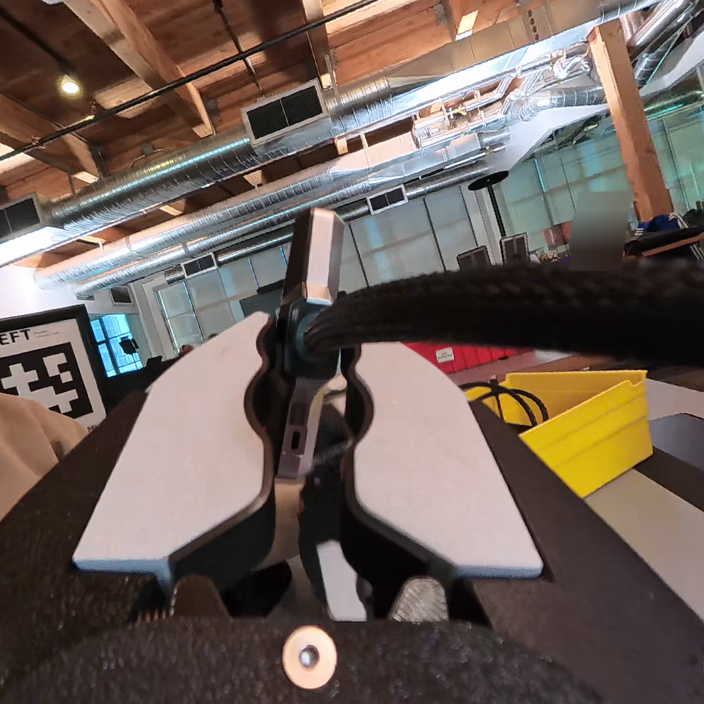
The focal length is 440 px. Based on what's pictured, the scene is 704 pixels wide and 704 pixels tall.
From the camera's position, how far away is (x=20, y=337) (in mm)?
766

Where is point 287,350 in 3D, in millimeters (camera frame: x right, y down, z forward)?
(-19, 0, 123)

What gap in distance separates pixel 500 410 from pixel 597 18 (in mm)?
4295

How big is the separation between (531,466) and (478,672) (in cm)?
4.0

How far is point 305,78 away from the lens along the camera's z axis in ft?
14.21

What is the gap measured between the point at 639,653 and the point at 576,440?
0.49m

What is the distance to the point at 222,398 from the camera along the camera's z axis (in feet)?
0.30

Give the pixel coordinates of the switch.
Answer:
[307, 306]

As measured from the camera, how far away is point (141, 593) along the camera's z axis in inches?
2.25

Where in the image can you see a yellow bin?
(584,415)

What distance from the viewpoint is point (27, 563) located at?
0.06 m

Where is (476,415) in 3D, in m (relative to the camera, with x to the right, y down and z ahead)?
(0.025, 0.013, 0.094)

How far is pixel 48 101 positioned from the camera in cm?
338.5

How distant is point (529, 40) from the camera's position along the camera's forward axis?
3.64 m

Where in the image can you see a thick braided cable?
[584,312]

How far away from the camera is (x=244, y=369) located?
0.327 feet

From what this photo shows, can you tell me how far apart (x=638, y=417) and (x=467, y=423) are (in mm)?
552
